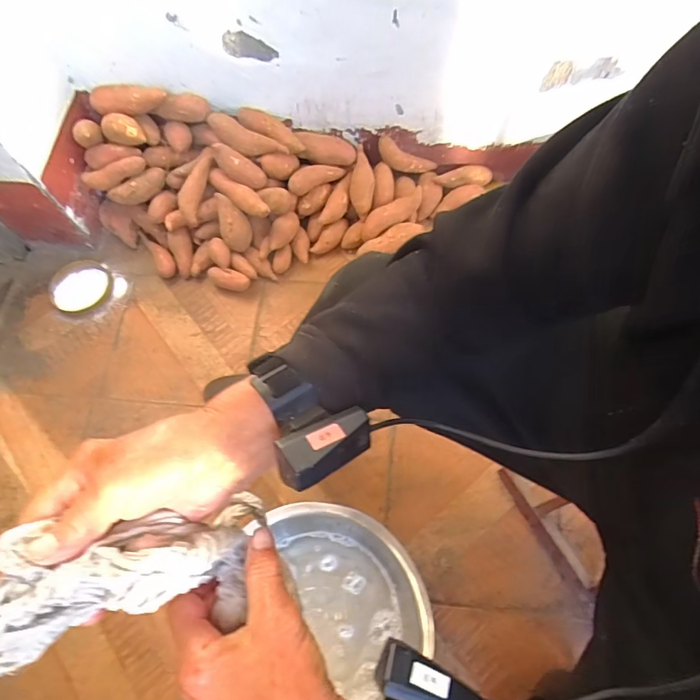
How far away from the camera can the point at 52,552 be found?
0.910 ft

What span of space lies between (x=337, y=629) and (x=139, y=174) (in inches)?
37.11

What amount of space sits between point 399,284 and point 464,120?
803 millimetres

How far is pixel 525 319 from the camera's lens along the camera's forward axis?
0.321 metres

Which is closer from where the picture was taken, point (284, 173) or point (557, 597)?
point (557, 597)

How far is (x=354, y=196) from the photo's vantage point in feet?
3.292

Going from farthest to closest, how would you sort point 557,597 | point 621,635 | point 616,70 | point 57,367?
point 57,367
point 616,70
point 557,597
point 621,635

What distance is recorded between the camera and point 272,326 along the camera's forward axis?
38.88 inches

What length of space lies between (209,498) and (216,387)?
60.4 cm

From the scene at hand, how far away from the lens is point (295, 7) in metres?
0.803

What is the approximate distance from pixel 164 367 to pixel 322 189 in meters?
0.516

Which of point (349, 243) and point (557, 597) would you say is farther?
point (349, 243)

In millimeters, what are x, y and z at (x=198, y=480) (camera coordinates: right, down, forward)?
(-101, 87, 305)

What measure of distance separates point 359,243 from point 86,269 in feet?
2.047

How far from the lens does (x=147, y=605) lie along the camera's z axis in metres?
0.286

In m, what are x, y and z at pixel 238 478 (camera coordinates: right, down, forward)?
(-0.078, 0.090, 0.321)

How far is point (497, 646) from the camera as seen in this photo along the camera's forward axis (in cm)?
73.4

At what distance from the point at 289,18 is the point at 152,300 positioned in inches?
24.27

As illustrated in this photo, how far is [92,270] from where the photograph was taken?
104.7 cm

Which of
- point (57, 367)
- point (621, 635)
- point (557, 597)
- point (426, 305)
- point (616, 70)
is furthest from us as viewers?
point (57, 367)

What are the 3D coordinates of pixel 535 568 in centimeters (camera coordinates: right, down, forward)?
(31.7, 37.5, 78.2)

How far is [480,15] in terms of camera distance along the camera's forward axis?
0.810m

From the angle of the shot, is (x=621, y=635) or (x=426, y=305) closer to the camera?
(x=426, y=305)
